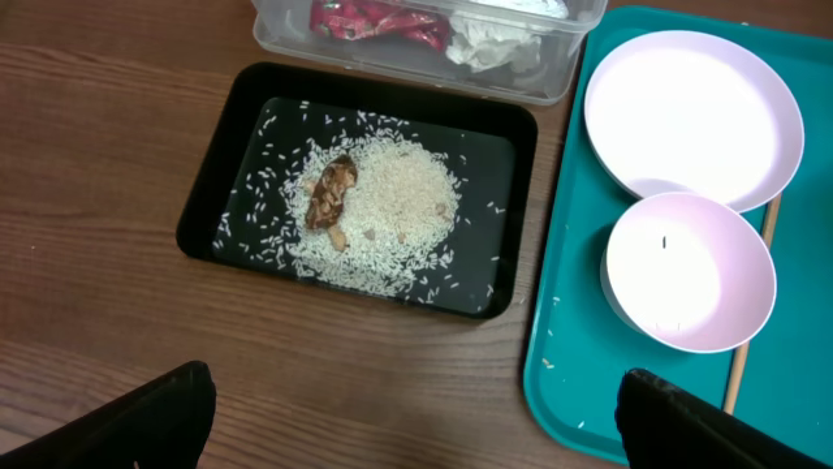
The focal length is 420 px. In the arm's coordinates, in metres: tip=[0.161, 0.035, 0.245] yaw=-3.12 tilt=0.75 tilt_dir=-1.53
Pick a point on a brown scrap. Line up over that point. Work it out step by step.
Brown scrap: pixel (332, 196)
Where the gripper would land: (420, 371)
Gap right in the image ≈ -0.077 m
Gap up in the image ≈ 0.142 m
Image right, in the arm's axes = (cos(yaw), sin(yaw)) = (cos(-3.12), sin(-3.12)) = (-1.000, -0.022)
Image up, in the arm's axes = (-sin(yaw), cos(yaw)) = (0.022, -1.000)
Move = gap right · image right + gap up · image up = -0.077 · (-1.000, -0.022) + 0.142 · (0.022, -1.000) = (0.080, -0.140) m
Goal = tip + move = (0.161, 0.035) + (0.080, -0.140) = (0.241, -0.105) m
Distance to move = √(0.080² + (-0.140)²) = 0.161 m
Lined up to begin with (within 0.02 m)? 0.161 ≥ 0.02, so no
